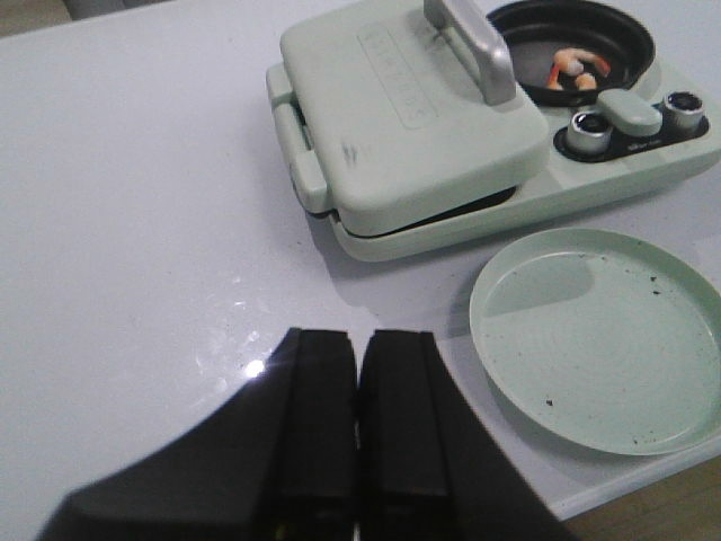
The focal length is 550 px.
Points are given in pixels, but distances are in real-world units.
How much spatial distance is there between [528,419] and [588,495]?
5.5cm

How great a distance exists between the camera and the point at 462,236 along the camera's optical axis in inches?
17.02

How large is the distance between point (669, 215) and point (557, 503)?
26.8 centimetres

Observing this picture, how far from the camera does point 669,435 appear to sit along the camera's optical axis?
0.352 meters

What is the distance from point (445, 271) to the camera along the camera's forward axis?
0.455 meters

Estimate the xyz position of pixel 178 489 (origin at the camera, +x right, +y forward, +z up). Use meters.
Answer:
(-0.021, 0.064, -0.028)

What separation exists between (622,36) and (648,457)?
1.294ft

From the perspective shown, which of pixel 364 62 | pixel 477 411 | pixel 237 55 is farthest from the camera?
pixel 237 55

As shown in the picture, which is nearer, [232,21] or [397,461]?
[397,461]

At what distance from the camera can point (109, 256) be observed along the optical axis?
490 millimetres

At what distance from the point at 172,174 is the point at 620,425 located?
44.9cm

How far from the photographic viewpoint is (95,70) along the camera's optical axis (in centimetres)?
69.2

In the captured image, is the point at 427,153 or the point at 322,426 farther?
the point at 427,153

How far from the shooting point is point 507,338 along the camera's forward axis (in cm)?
40.5

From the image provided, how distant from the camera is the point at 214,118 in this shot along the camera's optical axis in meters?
0.614

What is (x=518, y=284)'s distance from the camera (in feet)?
1.427

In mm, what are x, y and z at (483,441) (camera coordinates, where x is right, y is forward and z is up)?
(18, 81, -29)

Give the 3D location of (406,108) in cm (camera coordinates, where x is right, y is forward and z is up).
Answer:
(3.4, 42.5, 10.5)

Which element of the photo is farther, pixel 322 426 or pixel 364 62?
pixel 364 62

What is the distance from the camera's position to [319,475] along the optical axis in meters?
0.074

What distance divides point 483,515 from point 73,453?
1.276ft

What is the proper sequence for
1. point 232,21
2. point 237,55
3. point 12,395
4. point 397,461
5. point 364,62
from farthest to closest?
point 232,21 > point 237,55 > point 364,62 > point 12,395 > point 397,461

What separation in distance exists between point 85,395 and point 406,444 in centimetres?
39.4
